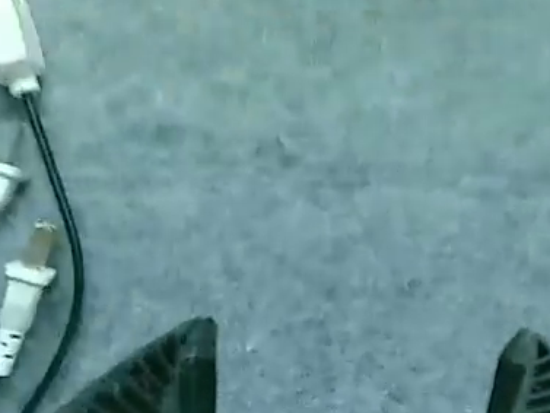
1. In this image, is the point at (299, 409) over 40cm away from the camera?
No.
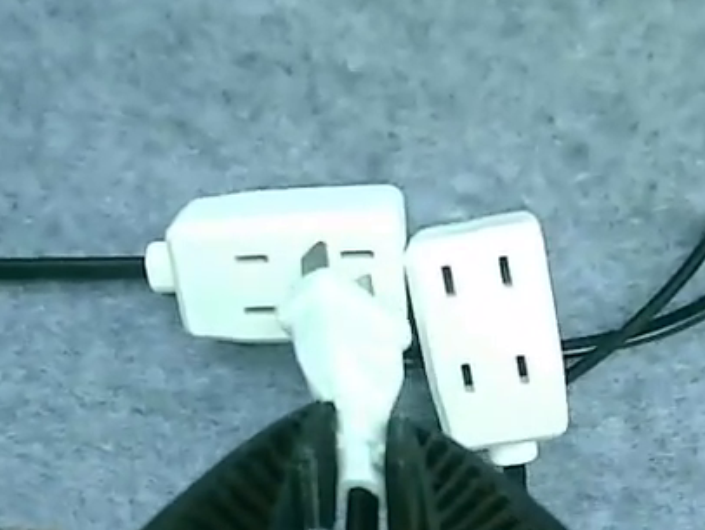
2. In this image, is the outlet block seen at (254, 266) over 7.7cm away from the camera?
Yes.
